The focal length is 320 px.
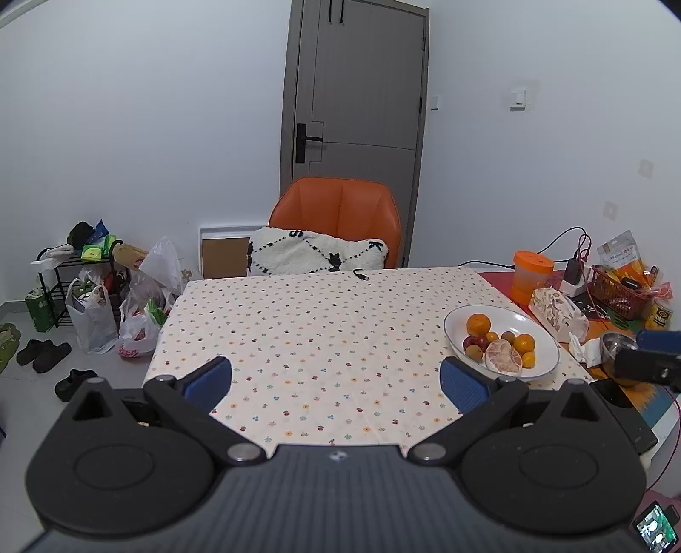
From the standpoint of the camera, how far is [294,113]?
1.61m

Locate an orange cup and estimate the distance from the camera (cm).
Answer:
(533, 276), 61.6 cm

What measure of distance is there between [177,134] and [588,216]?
6.507 feet

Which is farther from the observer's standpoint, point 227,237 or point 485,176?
point 227,237

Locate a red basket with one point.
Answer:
(616, 293)

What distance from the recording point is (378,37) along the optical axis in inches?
58.73

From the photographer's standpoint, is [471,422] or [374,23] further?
[374,23]

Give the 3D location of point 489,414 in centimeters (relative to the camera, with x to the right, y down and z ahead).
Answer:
(4.0, 3.4, 7.2)

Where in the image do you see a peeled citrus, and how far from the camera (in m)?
[503,356], 0.425 m

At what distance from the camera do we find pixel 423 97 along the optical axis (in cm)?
172.8

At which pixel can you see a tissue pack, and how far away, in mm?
(557, 312), 512 mm

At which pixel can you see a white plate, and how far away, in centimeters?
[525,324], 50.5 centimeters

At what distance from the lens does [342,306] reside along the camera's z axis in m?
0.60

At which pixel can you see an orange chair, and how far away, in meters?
(341, 213), 1.169 meters

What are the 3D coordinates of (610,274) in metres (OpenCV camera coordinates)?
(0.814, -0.029, 0.684)

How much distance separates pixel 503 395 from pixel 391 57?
208.5cm

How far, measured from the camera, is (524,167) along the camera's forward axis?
1.09m

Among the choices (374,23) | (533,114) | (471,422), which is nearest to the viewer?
(471,422)

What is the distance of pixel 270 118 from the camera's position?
5.225ft

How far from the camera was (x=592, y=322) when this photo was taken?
1.906ft

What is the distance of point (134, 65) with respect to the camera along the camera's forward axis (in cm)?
119.8

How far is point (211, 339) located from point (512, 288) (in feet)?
2.15

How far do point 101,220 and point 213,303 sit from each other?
60.80 inches
